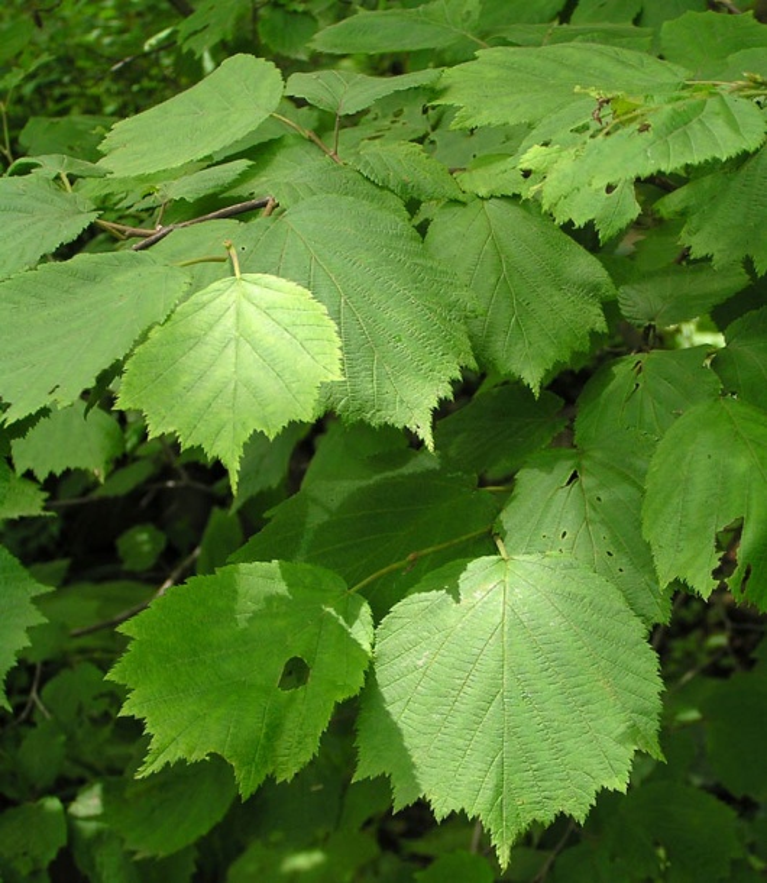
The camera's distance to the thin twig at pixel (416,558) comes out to 43.0 centimetres.
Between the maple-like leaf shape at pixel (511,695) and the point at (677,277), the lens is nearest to the maple-like leaf shape at pixel (511,695).
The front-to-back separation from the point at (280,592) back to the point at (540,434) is 6.6 centimetres.
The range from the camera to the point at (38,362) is 37.5 centimetres.
